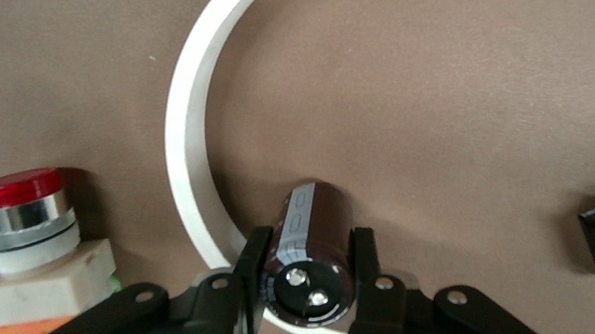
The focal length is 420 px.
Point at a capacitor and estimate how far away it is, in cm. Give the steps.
Location: (308, 261)
Endpoints: (267, 257), (349, 251)
Size in pixels = sqrt((349 - 267)**2 + (257 - 251)**2) = 82 px
Physical size ~ 2.5 cm
Depth = focal length * physical size / size in pixels = 420 * 2.5 / 82 = 12.8 cm
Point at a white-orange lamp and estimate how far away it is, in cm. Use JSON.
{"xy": [33, 245], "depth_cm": 14.2}
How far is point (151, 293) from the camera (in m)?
0.110
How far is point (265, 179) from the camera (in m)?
0.165
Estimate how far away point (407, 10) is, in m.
0.157
